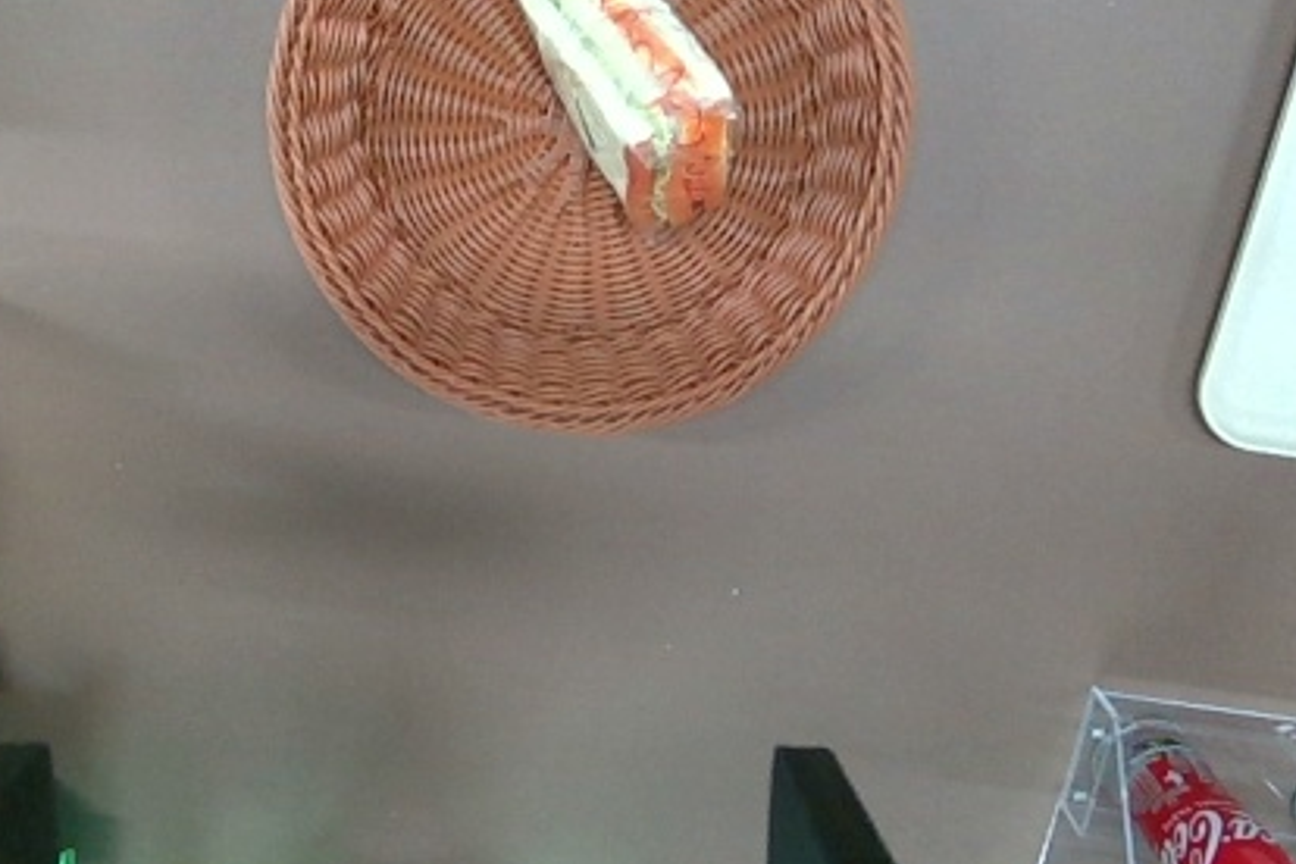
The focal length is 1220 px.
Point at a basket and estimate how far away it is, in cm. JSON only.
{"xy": [414, 280], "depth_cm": 61.2}
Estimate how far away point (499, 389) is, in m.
0.594
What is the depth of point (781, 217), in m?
0.597
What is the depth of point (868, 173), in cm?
55.8
